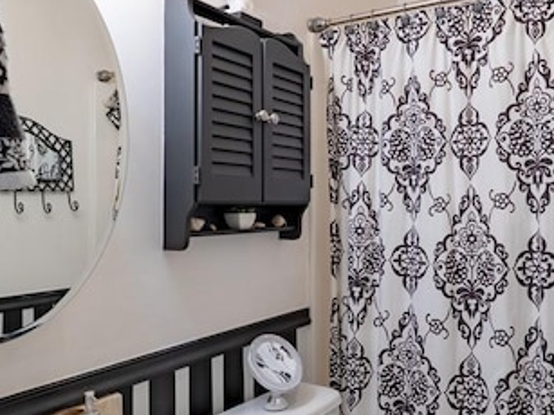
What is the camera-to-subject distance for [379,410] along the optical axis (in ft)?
5.27

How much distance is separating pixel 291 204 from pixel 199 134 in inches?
16.4

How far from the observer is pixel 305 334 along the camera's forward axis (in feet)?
5.66

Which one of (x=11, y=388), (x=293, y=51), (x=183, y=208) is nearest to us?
(x=11, y=388)

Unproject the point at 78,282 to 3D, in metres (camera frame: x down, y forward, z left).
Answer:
(0.15, 1.12, 0.39)

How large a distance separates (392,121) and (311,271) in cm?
59

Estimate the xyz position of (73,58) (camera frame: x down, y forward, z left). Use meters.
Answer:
(-0.31, 1.11, 0.41)

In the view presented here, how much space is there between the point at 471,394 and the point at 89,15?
1.40 m

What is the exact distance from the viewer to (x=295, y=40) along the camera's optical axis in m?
1.53

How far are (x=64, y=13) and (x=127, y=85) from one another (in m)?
0.19

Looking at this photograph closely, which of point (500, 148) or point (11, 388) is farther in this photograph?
point (500, 148)

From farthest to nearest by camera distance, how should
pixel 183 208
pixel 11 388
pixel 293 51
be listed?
1. pixel 293 51
2. pixel 183 208
3. pixel 11 388

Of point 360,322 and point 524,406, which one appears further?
point 360,322

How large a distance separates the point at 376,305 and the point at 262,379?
1.47 feet

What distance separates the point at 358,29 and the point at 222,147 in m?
0.70

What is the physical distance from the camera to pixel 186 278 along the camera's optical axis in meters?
1.34

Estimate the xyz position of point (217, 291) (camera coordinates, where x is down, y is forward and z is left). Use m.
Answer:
(0.23, 1.43, 0.15)

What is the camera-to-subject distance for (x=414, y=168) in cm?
152

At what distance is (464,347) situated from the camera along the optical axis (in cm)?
143

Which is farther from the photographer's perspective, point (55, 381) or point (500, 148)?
point (500, 148)

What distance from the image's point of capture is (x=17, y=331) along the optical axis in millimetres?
1041

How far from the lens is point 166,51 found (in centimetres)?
128

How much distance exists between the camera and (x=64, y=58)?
1.10 m
